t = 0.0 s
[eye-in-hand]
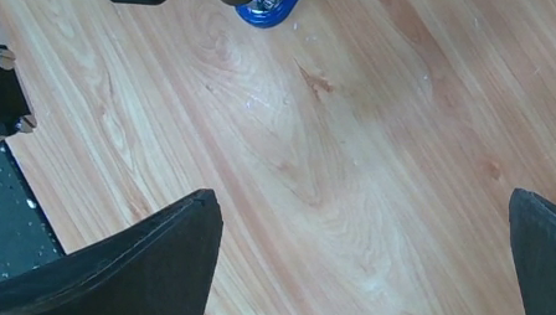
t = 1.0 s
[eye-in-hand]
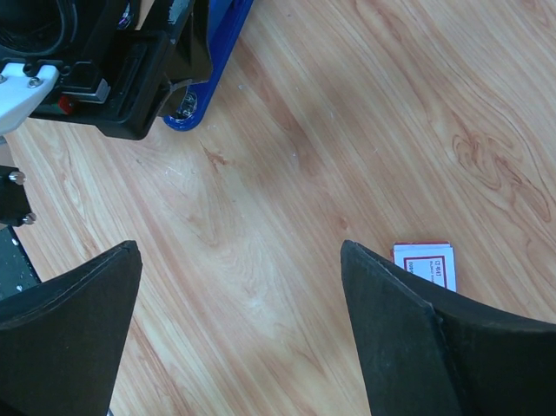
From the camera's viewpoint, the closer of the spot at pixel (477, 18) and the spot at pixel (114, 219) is the spot at pixel (477, 18).
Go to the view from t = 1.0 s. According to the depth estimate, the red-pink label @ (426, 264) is 26.7 cm from the camera.
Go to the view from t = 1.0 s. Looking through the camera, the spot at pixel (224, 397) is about 30.4 cm away.
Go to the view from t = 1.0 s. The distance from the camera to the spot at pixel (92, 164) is 31.4 cm.
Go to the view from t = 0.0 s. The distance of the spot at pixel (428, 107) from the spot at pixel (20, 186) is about 27.6 cm.
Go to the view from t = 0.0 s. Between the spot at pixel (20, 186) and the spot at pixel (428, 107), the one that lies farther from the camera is the spot at pixel (20, 186).
